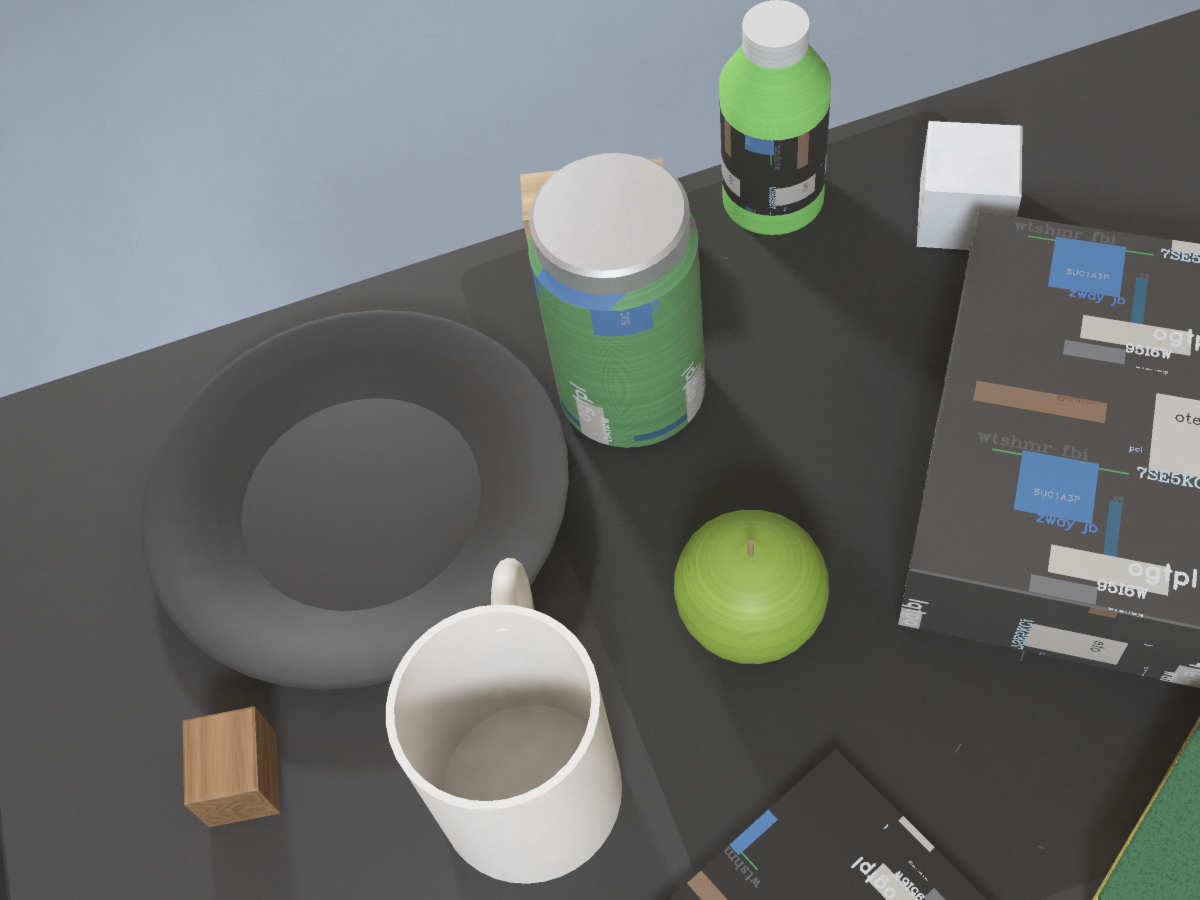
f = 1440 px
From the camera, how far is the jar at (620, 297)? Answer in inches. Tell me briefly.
The camera is 22.9 in from the jar at (620, 297).
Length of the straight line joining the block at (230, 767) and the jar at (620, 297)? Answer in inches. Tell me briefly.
approx 9.7 in
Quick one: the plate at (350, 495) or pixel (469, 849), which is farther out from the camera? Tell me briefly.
The plate at (350, 495) is further away.
